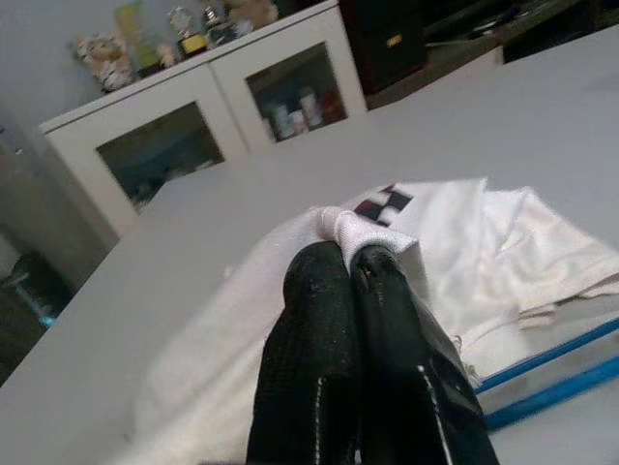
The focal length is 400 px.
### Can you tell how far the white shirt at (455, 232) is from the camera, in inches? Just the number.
9.8

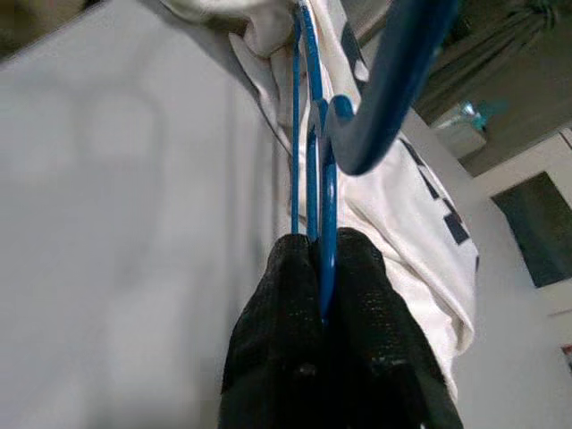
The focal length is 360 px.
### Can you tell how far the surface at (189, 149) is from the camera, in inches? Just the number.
7.4

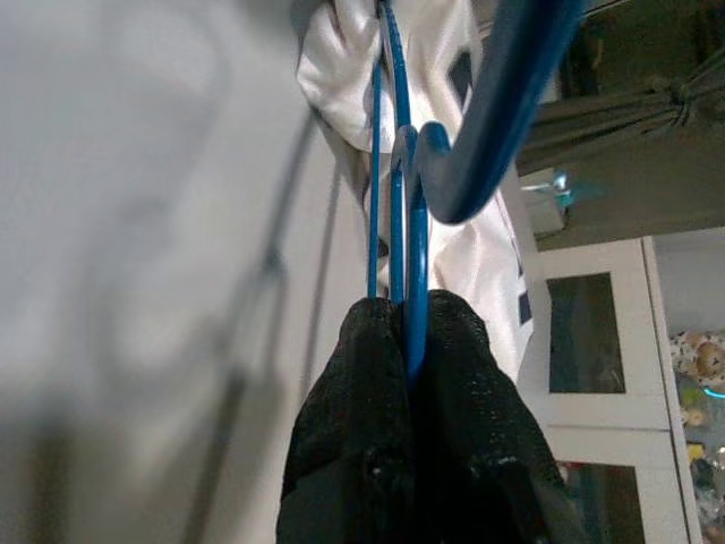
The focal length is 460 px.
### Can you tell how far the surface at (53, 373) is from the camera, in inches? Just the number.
4.0

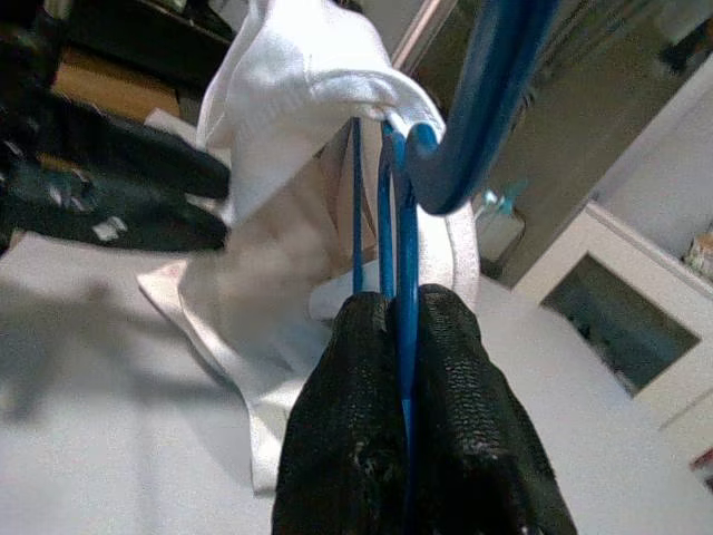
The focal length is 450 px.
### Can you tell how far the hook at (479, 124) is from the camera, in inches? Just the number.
2.1

